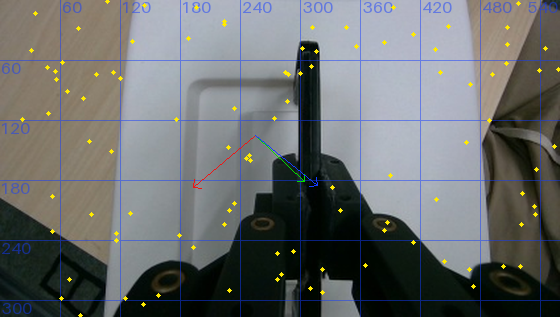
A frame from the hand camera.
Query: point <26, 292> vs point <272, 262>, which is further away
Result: point <26, 292>
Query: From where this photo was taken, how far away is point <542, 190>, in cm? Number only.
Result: 36.3
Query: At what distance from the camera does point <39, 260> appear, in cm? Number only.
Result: 109.1
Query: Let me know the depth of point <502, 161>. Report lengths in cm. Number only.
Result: 38.1
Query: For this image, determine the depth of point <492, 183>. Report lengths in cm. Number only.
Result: 38.4
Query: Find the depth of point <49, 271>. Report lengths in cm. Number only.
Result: 108.2
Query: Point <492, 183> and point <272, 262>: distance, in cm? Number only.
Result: 43.3
